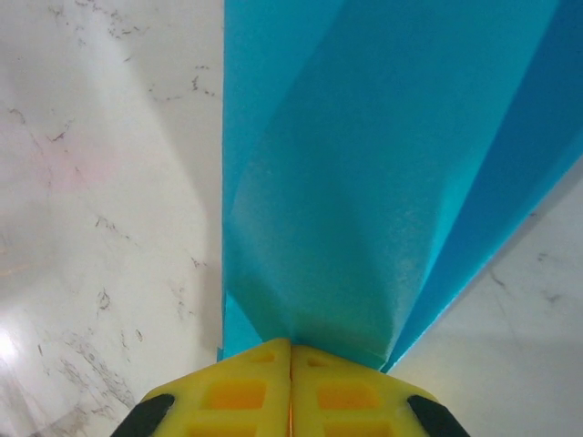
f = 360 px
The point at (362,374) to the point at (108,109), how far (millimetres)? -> 112 mm
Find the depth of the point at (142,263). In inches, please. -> 5.1 in
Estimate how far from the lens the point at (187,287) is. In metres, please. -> 0.115 m
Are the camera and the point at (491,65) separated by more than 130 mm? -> no
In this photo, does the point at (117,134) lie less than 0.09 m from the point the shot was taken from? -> no
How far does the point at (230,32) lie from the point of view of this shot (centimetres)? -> 8.2 cm
